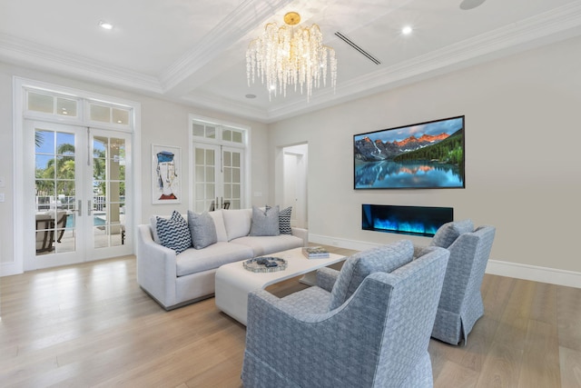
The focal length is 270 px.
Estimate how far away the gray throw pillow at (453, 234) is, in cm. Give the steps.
Endpoints: (430, 245), (469, 220)
Real size ~ 35.6 cm
Size in the image = sqrt((469 - 430)**2 + (245 - 220)**2) = 46 px
Depth = focal length * real size / size in the image = 270 * 35.6 / 46 = 209.0 cm
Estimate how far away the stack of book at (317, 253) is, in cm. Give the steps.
Endpoints: (302, 253), (328, 252)
Real size ~ 27.7 cm
Size in the image = sqrt((328 - 302)**2 + (253 - 252)**2) = 26 px
Depth = focal length * real size / size in the image = 270 * 27.7 / 26 = 287.7 cm
